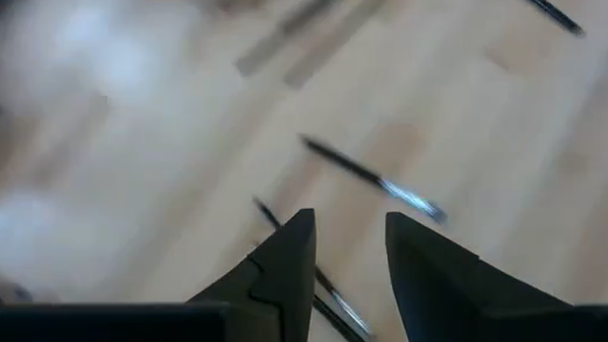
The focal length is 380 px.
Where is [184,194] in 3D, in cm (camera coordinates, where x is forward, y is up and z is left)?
(36.4, -2.2, 11.3)

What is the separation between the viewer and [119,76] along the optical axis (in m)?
0.40

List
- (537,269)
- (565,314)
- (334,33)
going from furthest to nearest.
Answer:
1. (334,33)
2. (537,269)
3. (565,314)

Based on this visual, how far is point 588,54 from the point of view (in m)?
0.37

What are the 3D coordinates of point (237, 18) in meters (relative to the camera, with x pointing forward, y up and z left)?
(0.414, 0.168, 0.073)

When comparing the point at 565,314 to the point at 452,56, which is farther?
the point at 452,56

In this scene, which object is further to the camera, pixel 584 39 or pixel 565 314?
pixel 584 39

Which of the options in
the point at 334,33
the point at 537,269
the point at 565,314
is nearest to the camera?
the point at 565,314

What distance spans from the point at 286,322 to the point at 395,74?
1.166 feet

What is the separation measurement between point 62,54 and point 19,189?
152mm

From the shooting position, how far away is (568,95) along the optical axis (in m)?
0.36

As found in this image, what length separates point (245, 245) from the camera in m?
0.35

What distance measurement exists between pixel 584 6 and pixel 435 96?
198 millimetres

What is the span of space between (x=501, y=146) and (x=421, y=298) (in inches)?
12.78

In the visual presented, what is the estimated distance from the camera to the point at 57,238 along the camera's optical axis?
1.184 feet

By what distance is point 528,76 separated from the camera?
372mm

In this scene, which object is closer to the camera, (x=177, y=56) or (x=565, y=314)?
(x=565, y=314)

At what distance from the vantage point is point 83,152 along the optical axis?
0.38 m

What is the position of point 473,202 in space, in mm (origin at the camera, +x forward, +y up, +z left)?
(343, -29, -156)

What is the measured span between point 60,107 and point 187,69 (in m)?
0.14

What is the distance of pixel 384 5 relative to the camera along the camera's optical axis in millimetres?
407

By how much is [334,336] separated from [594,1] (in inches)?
17.23

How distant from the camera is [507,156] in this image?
13.84 inches
